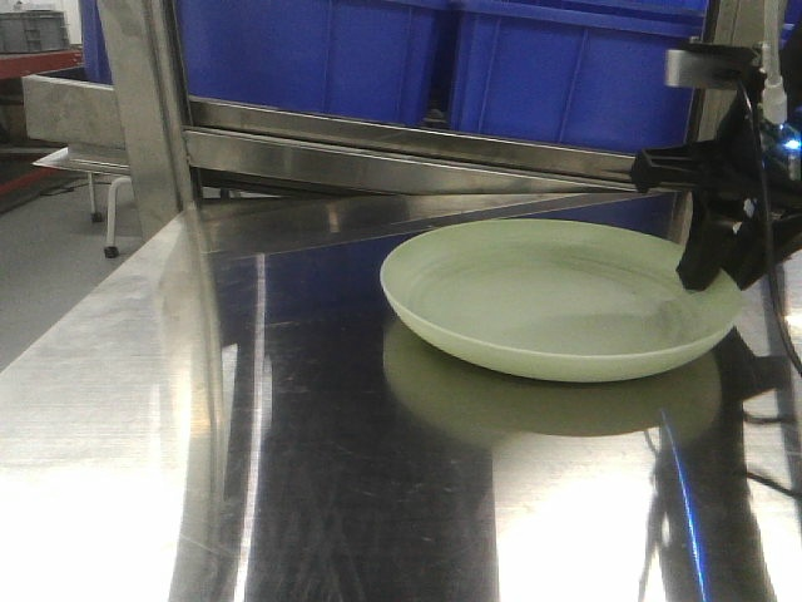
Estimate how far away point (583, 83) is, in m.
0.736
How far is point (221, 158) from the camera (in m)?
0.693
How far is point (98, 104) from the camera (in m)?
0.711
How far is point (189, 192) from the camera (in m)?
0.710
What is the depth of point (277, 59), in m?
0.805
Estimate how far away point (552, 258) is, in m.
0.492
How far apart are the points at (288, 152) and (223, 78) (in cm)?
20.9
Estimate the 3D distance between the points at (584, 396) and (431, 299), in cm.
13.5
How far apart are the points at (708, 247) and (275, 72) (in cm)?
62.2
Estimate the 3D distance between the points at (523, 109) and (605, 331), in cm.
44.6
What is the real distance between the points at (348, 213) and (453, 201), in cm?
12.1
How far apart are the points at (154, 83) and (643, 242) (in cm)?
51.9
